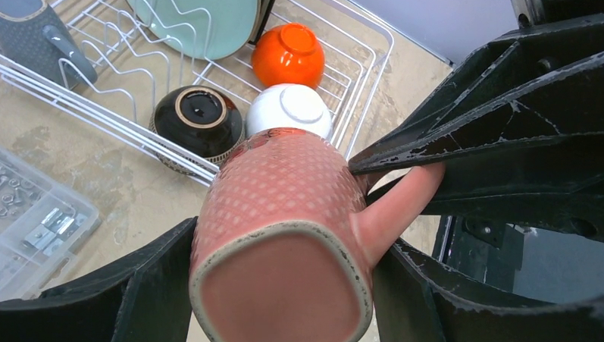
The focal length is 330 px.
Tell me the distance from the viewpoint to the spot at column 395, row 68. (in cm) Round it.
61 cm
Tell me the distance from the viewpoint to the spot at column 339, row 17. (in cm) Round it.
61 cm
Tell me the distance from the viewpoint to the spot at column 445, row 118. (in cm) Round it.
12 cm
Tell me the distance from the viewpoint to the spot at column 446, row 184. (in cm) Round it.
12 cm
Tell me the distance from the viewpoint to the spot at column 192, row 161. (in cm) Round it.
36 cm
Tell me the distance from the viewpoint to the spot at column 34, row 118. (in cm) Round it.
38 cm
